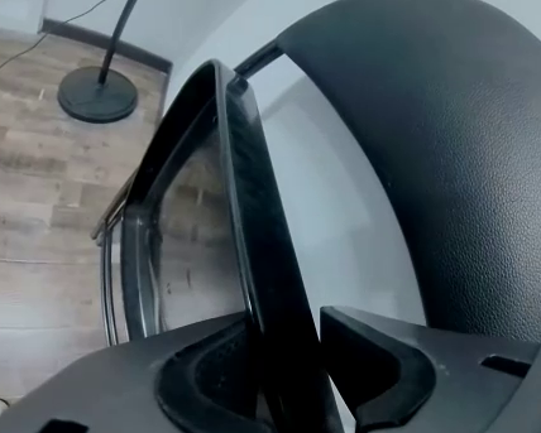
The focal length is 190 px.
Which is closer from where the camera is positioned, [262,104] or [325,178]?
[325,178]

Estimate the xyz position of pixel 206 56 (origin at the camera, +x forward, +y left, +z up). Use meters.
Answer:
(0.554, 0.236, 0.566)

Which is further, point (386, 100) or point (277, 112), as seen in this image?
point (277, 112)

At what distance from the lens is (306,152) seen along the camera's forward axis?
0.803 feet

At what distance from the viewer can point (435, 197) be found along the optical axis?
97 mm

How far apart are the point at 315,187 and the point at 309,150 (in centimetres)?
5.1

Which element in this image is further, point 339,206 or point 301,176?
point 301,176

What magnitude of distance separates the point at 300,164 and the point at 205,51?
0.70m

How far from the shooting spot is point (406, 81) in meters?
0.11

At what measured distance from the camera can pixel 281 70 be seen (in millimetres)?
282

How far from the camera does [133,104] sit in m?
0.80

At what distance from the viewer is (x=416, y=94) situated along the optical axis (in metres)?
0.10

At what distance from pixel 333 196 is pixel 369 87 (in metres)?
0.12

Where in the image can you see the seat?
[257,246]

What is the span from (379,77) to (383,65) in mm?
14

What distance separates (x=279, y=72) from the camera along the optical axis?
11.16 inches

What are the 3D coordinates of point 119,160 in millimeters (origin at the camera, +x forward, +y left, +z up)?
(693, 640, 233)

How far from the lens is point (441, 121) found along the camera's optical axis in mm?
92
